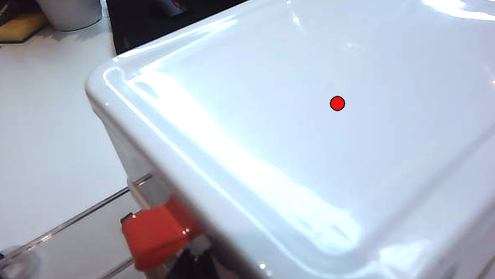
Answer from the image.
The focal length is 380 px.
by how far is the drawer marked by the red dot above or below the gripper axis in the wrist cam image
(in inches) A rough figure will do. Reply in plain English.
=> Aligning the fingers with the drawer marked by the red dot, as seen in the wrist camera, takes a vertical move of 1in up.
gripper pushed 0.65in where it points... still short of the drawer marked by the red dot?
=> Yep.
